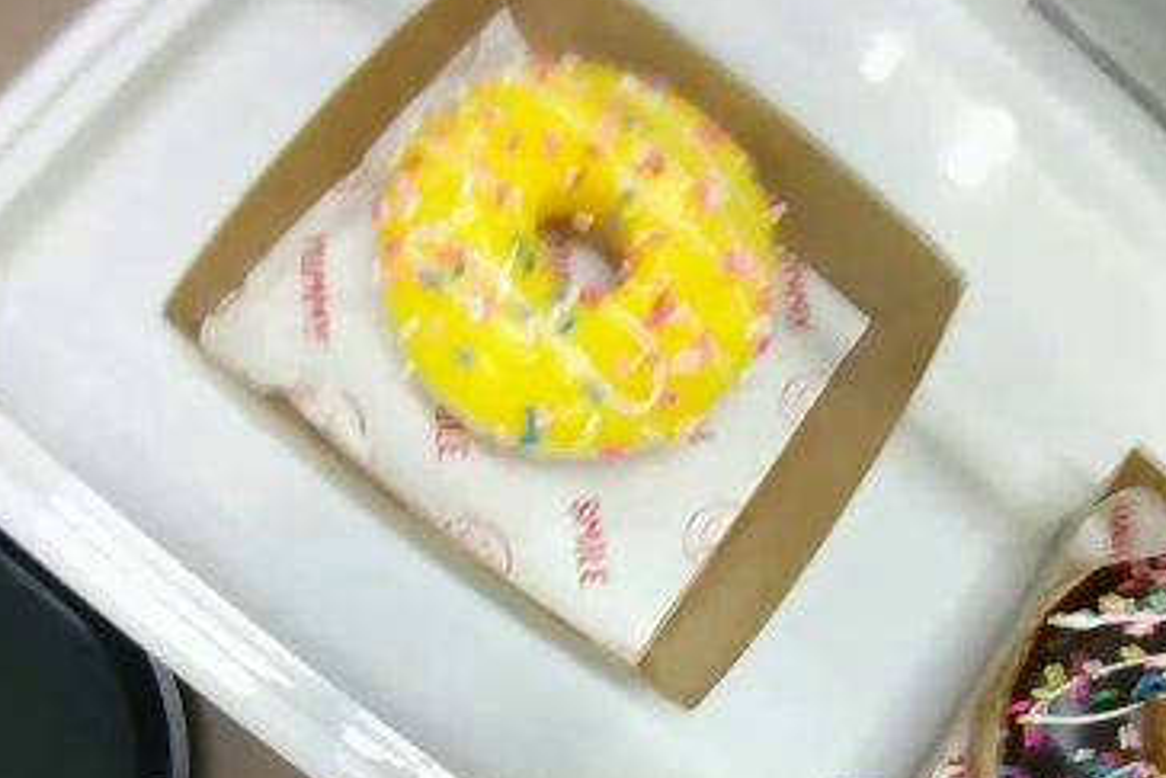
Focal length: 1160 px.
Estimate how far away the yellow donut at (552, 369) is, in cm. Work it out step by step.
Real size ≈ 9.0 cm
Opposite edges: (378, 248), (774, 267)
Size in the image = √((774 - 378)² + (267 - 248)²) = 396 px
Depth = focal length · real size / size in the image = 1160 · 9.0 / 396 = 26.4 cm
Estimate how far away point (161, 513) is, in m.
0.252
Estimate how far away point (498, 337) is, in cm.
24.1
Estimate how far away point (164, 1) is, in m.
0.257
